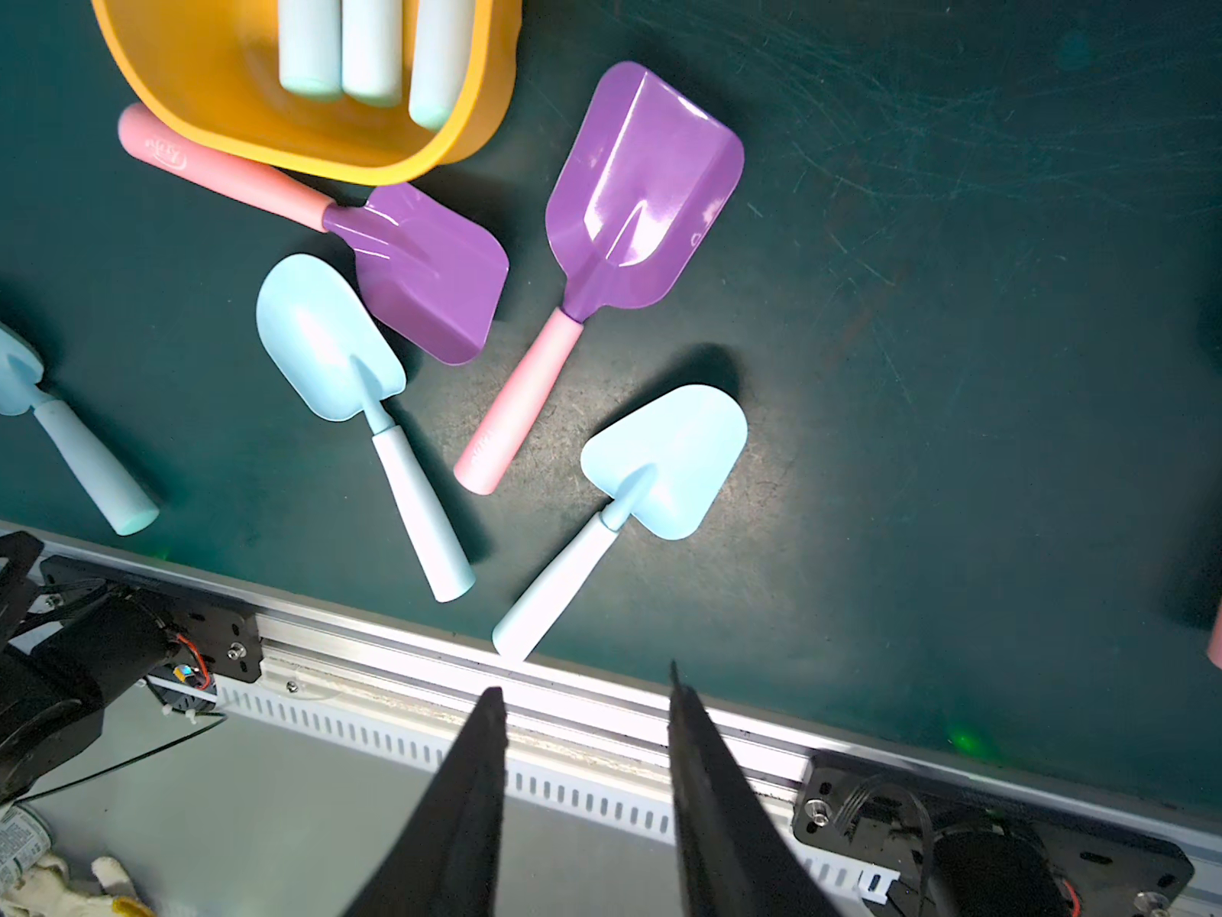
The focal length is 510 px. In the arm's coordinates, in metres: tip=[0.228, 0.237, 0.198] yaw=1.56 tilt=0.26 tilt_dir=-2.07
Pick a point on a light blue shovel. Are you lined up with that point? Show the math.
Light blue shovel: at (660, 460)
Going straight down, the gripper lands at: (659, 421)
Gap right in the image ~ 0.001 m
Gap up in the image ~ -0.022 m
Image right, in the arm's axes = (cos(yaw), sin(yaw)) = (cos(1.56), sin(1.56)) = (0.011, 1.000)
Image up, in the arm's axes = (-sin(yaw), cos(yaw)) = (-1.000, 0.011)
Move = gap right * image right + gap up * image up = 0.001 * (0.011, 1.000) + (-0.022) * (-1.000, 0.011) = (0.022, 0.001) m
Target = tip + move = (0.228, 0.237) + (0.022, 0.001) = (0.250, 0.238) m
Distance to move = sqrt(0.022**2 + 0.001**2) = 0.022 m
Lined up (within 0.02 m)? 0.022 >= 0.02, so no
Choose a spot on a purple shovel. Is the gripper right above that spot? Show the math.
Purple shovel: at (431, 259)
Going straight down, the gripper lands at: (659, 421)
Gap right in the image ~ -0.119 m
Gap up in the image ~ 0.070 m
Image right, in the arm's axes = (cos(yaw), sin(yaw)) = (cos(1.56), sin(1.56)) = (0.011, 1.000)
Image up, in the arm's axes = (-sin(yaw), cos(yaw)) = (-1.000, 0.011)
Move = gap right * image right + gap up * image up = -0.119 * (0.011, 1.000) + 0.070 * (-1.000, 0.011) = (-0.071, -0.118) m
Target = tip + move = (0.228, 0.237) + (-0.071, -0.118) = (0.157, 0.119) m
Distance to move = sqrt((-0.071)**2 + (-0.118)**2) = 0.138 m
Lined up (within 0.02 m)? 0.138 >= 0.02, so no
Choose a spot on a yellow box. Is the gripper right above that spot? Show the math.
Yellow box: at (191, 49)
Going straight down, the gripper lands at: (659, 421)
Gap right in the image ~ -0.206 m
Gap up in the image ~ 0.150 m
Image right, in the arm's axes = (cos(yaw), sin(yaw)) = (cos(1.56), sin(1.56)) = (0.011, 1.000)
Image up, in the arm's axes = (-sin(yaw), cos(yaw)) = (-1.000, 0.011)
Move = gap right * image right + gap up * image up = -0.206 * (0.011, 1.000) + 0.150 * (-1.000, 0.011) = (-0.152, -0.204) m
Target = tip + move = (0.228, 0.237) + (-0.152, -0.204) = (0.076, 0.033) m
Distance to move = sqrt((-0.152)**2 + (-0.204)**2) = 0.254 m
Lined up (within 0.02 m)? 0.254 >= 0.02, so no
